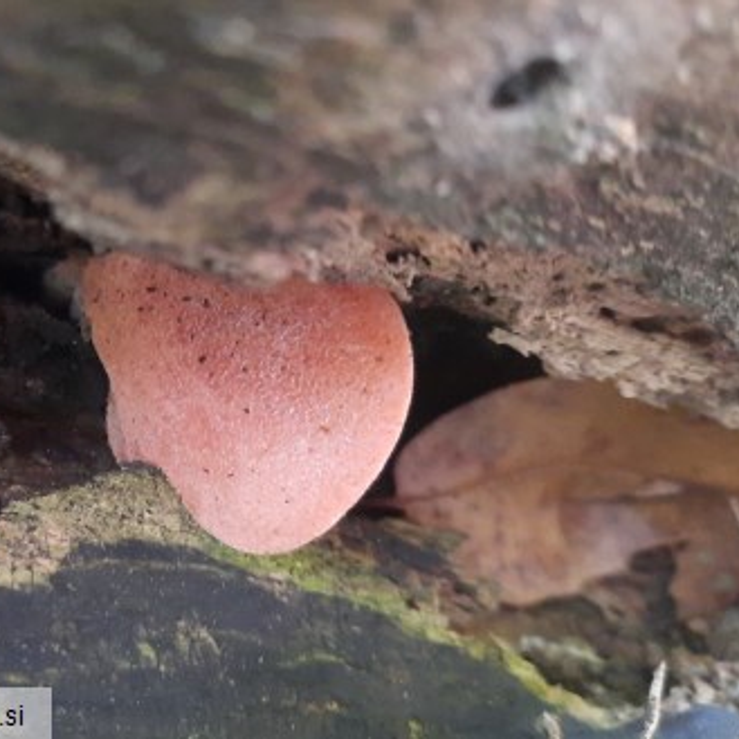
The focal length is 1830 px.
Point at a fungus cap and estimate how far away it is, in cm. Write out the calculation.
Position in the image: (250, 394)
Edge pixels: (86, 313), (387, 459)
Span in pixels = sqrt((387 - 86)^2 + (459 - 313)^2) = 335 px
Real span ≈ 4.8 cm
Depth = focal length * real span / span in pixels = 1830 * 4.8 / 335 = 26.2 cm
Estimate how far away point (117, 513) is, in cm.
26.7
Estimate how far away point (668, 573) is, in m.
0.320
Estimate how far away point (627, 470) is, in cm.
31.8
